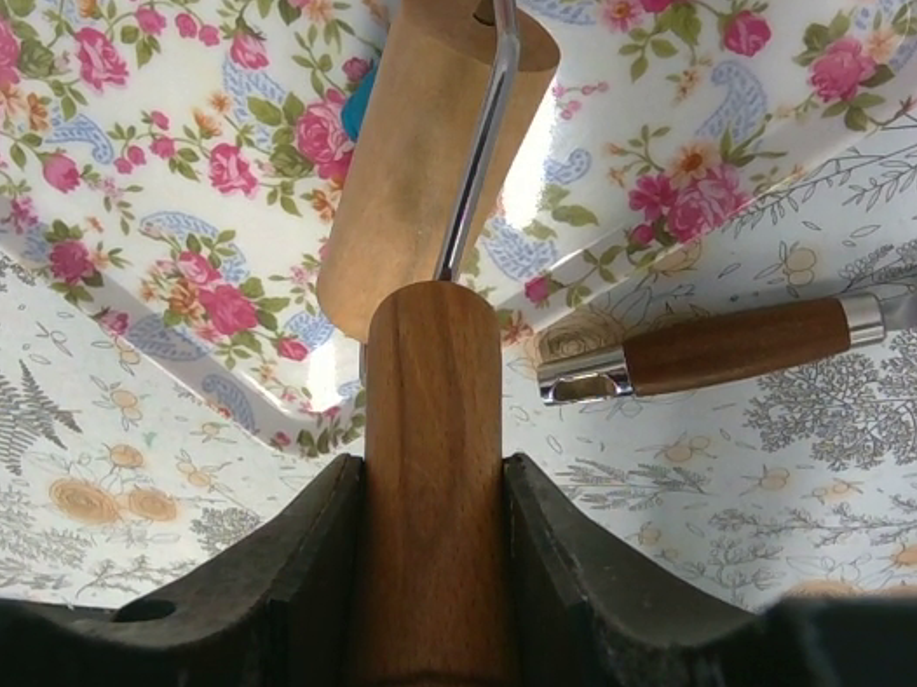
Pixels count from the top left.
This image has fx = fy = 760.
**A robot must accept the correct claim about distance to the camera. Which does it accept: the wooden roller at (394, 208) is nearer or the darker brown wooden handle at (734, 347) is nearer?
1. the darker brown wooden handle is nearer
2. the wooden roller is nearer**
2

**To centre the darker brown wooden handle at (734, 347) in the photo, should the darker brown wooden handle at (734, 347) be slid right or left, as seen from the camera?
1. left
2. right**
1

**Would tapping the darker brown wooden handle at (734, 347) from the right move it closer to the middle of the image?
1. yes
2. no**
1

